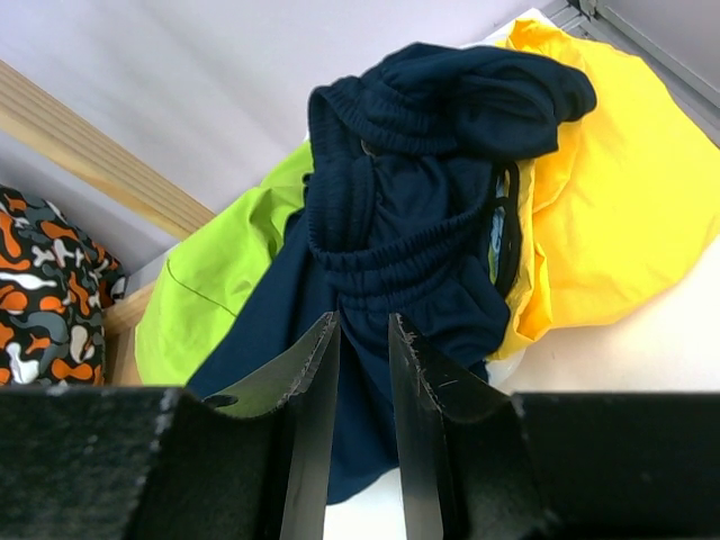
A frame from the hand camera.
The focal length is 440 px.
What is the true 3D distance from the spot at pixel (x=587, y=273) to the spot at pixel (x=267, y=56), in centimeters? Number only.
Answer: 49.6
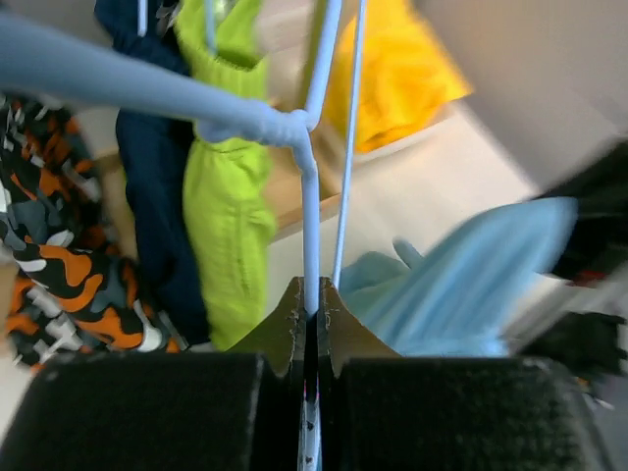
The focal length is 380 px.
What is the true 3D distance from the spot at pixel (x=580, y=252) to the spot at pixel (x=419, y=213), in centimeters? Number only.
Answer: 45.2
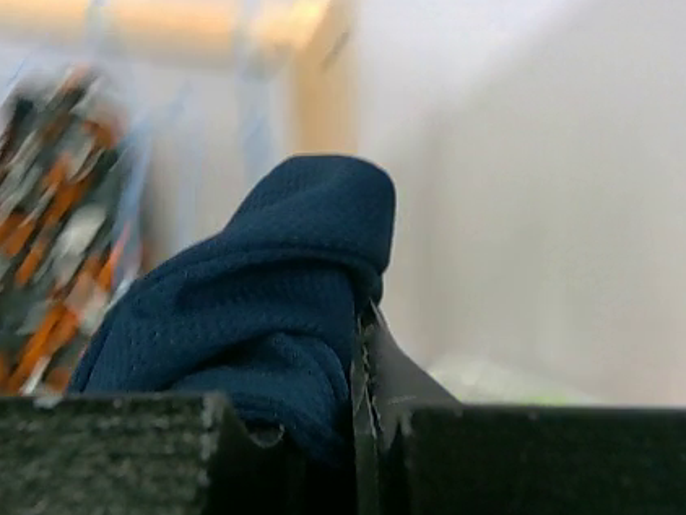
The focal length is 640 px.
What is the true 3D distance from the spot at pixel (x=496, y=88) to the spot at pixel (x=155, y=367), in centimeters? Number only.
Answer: 54.3
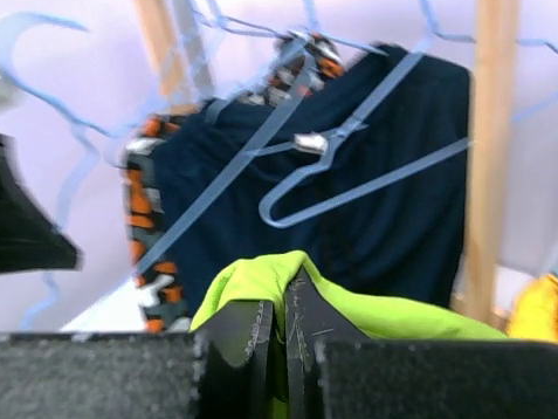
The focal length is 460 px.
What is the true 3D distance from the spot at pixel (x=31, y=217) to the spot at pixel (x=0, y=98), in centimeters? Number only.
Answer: 9.1
